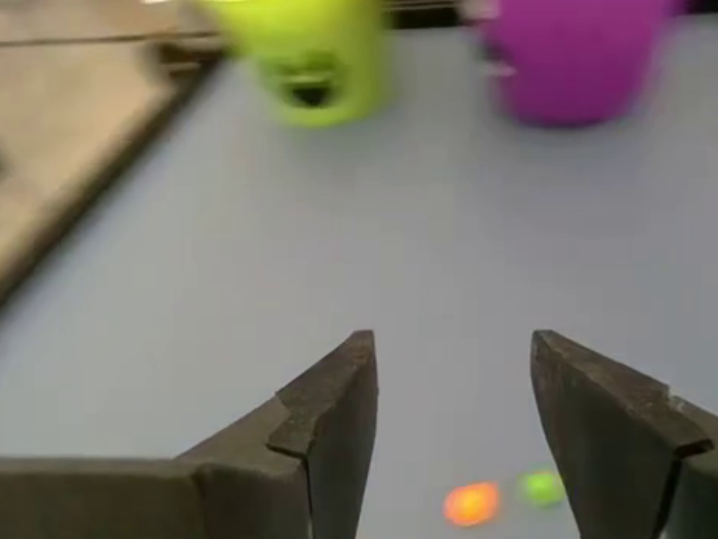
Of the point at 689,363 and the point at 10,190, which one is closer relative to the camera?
the point at 689,363

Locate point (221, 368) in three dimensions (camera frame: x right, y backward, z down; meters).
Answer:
(-0.077, -0.294, 0.056)

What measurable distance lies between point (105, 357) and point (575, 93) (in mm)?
340

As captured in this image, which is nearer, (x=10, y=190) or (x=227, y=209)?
(x=227, y=209)

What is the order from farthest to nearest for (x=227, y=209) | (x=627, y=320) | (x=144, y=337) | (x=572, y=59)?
1. (x=227, y=209)
2. (x=144, y=337)
3. (x=572, y=59)
4. (x=627, y=320)

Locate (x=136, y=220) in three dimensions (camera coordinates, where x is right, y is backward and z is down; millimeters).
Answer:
(-173, -410, -39)

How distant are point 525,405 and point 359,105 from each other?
10.97 inches

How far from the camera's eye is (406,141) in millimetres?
382

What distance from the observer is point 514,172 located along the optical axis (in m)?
0.33

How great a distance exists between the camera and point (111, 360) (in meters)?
0.32

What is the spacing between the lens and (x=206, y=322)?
32.0 centimetres

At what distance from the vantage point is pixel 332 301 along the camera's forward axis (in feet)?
0.99

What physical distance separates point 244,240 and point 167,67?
289 millimetres

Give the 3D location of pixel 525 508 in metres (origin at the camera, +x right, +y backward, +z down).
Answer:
(0.070, -0.201, 0.100)

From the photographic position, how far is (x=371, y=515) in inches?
8.60

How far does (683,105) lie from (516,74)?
12.2 centimetres

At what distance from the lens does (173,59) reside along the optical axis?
1.766 feet

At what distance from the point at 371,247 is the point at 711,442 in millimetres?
270

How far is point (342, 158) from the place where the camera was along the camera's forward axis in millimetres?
391

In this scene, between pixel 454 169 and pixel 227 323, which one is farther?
pixel 454 169

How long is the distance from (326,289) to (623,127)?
0.23 metres

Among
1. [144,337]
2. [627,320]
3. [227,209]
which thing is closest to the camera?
[627,320]

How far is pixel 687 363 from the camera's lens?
0.715 feet
